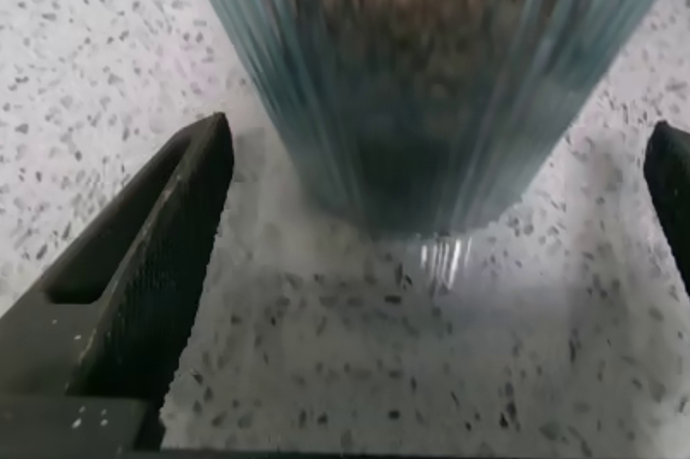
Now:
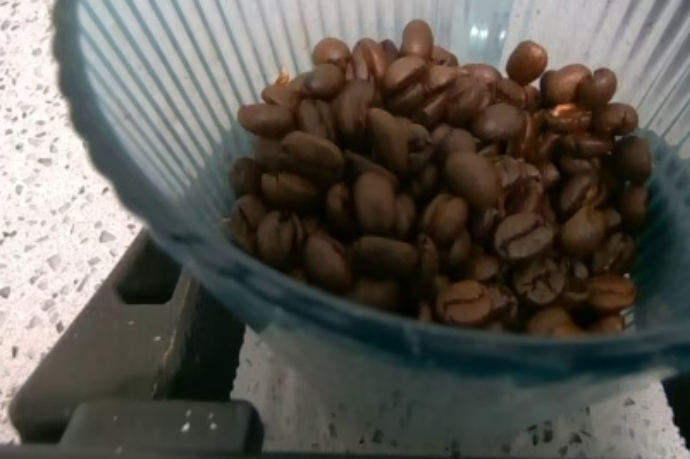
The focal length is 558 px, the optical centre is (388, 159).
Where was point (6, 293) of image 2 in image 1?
[24, 129]
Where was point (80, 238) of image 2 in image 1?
[89, 81]
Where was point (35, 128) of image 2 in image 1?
out of view
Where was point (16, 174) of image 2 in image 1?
[22, 29]
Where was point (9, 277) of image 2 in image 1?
[26, 116]
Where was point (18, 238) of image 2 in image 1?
[30, 83]
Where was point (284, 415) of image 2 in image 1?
[290, 219]
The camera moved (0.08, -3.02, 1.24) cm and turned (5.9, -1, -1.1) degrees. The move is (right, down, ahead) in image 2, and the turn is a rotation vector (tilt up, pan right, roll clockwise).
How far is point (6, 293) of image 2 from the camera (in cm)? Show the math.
Match in image 1: (24, 129)
Lens distortion: small
Corrected for the turn = (24, 129) rotated by (-5.9, 1, 1.1) degrees = (38, 180)
Parallax in y = 180 - 293 = -113 px
Pixels from centre = 180 - 159 = 21 px
Depth = (focal length * move down - pixels from centre * move ahead) / parallax = (558 * (-3.02) - 21 * 1.24) / (-113) = (-1685.16 - 26.04) / (-113) = -1711.2 / (-113) = 15.1 cm
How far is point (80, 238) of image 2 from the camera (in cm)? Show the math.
Match in image 1: (89, 81)
Lens distortion: small
Corrected for the turn = (89, 81) rotated by (-5.9, 1, 1.1) degrees = (105, 134)
Parallax in y = 134 - 238 = -104 px
Pixels from centre = 134 - 159 = -25 px
Depth = (focal length * move down - pixels from centre * move ahead) / parallax = (558 * (-3.02) - (-25) * 1.24) / (-104) = (-1685.16 - (-31)) / (-104) = -1654.16 / (-104) = 15.9 cm
